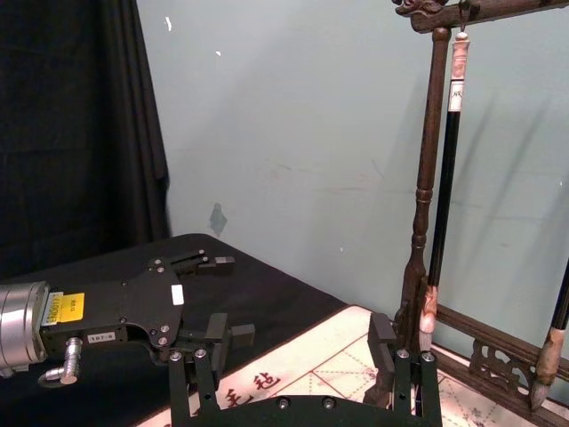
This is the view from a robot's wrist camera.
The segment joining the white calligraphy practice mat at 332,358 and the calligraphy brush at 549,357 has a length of 21.9 cm.
